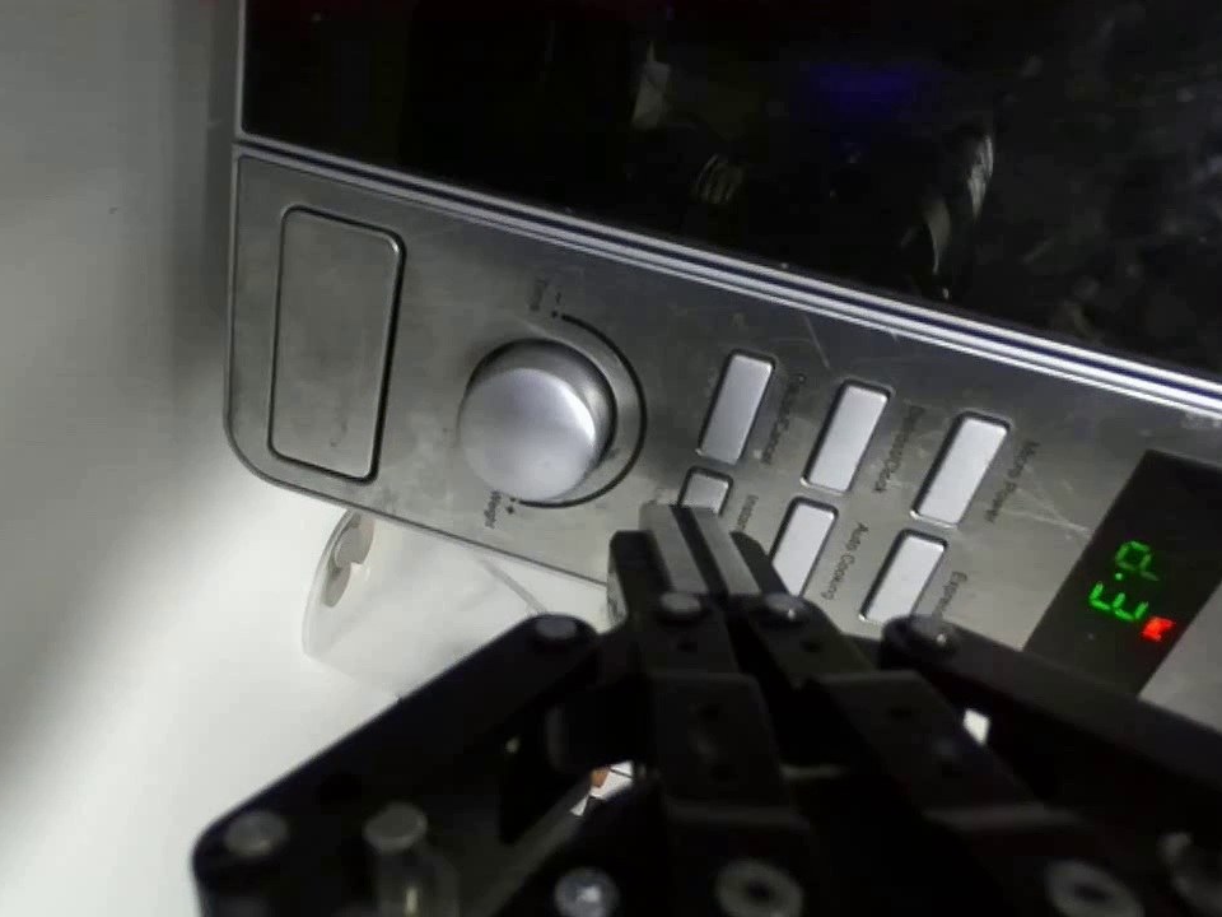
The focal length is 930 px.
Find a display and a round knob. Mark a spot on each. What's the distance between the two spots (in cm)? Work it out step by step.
Display: pixel (1150, 580), depth ≈ 17.2 cm
Round knob: pixel (533, 424), depth ≈ 18.0 cm
Gap in the image plane ≈ 11.7 cm
Depth gap = 18.0 - 17.2 = 0.8 cm
Straight-line distance = sqrt(gap in the image plane^2 + depth gap^2) = sqrt(11.7^2 + 0.8^2) = 11.7 cm
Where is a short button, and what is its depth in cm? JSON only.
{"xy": [704, 489], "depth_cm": 18.5}
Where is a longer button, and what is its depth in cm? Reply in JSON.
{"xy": [801, 547], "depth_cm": 18.5}
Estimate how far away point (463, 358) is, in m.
0.188
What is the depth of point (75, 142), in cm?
16.2
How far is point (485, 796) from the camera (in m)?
0.105
